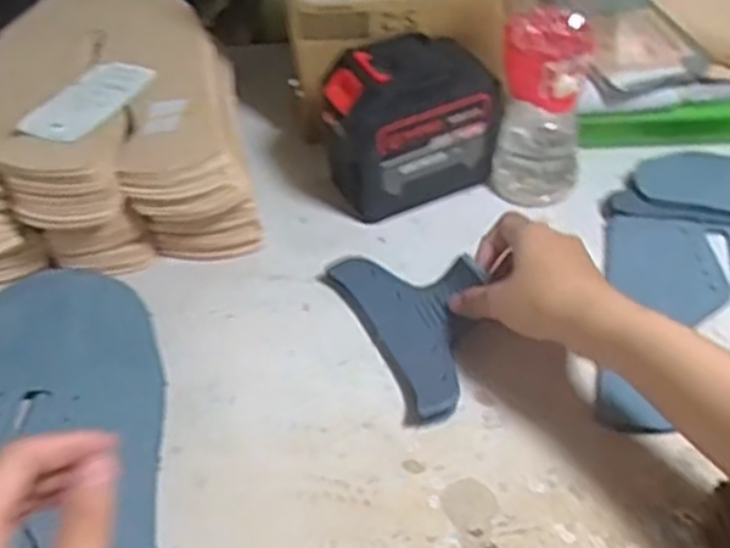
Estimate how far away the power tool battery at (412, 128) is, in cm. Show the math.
Edges: (410, 33), (410, 210)
Actual size: about 12.7 cm
Size in the image = 210 - 33 = 177 px
Focal length: about 860 px
Depth = focal length * actual size / size in the image = 860 * 12.7 / 177 = 61.7 cm
